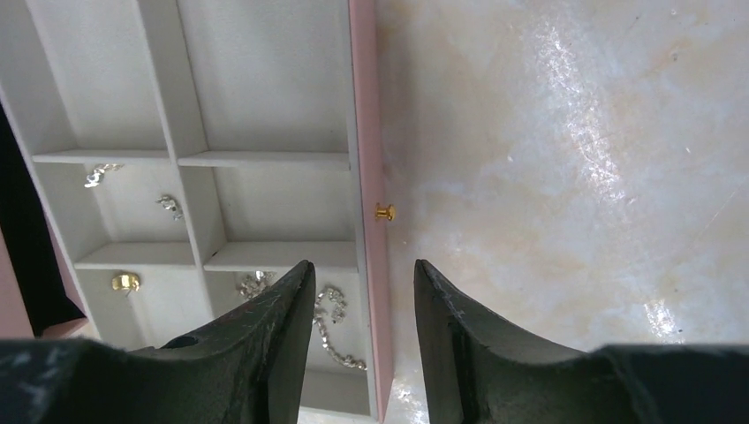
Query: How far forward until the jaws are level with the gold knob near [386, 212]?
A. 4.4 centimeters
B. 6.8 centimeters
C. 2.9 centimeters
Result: C
